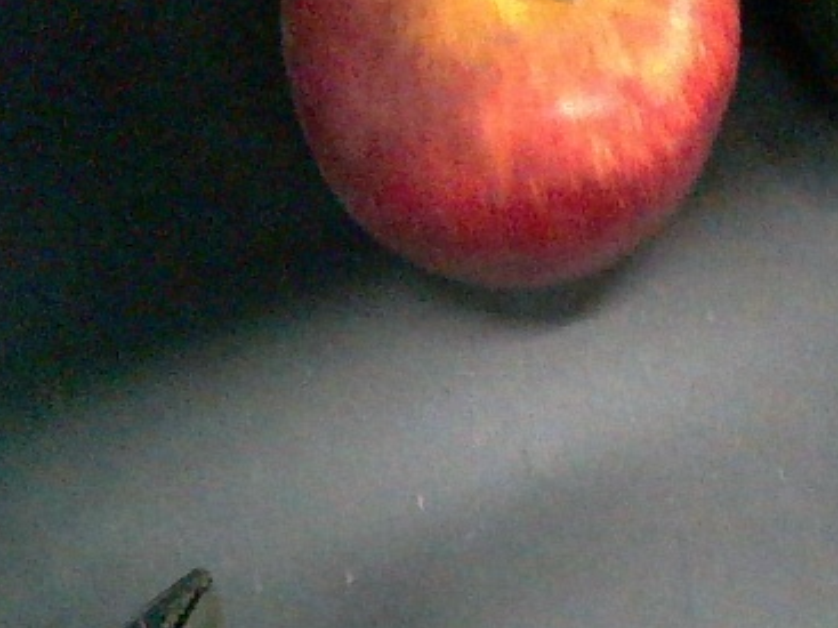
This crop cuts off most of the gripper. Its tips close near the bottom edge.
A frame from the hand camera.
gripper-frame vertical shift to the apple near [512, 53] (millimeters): up: 49
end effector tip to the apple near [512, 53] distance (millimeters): 74
